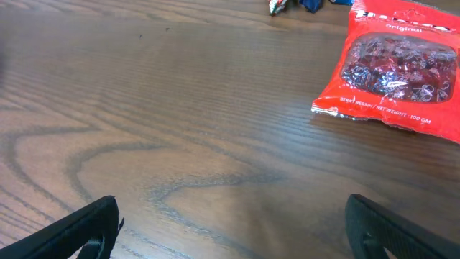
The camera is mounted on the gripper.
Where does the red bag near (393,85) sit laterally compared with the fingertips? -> 5.1in right
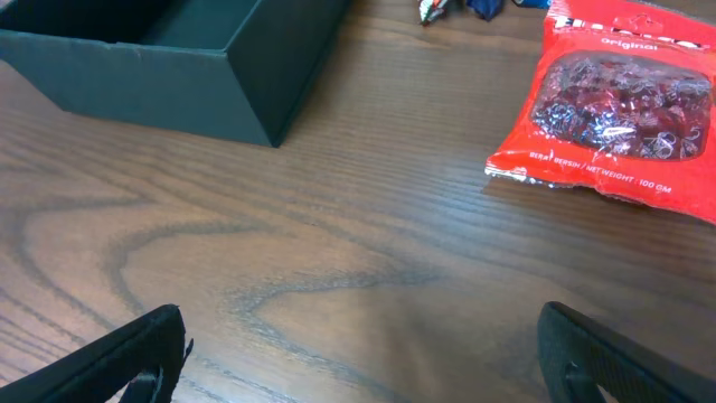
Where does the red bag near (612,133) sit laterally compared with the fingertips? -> 5.1in right
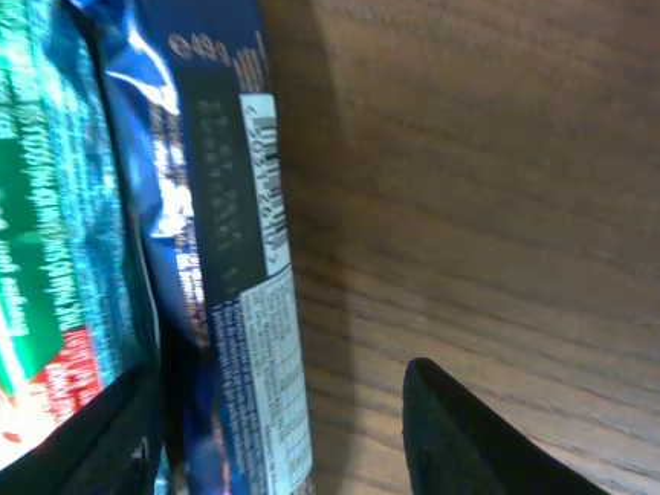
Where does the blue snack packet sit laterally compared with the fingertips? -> 0.6in left
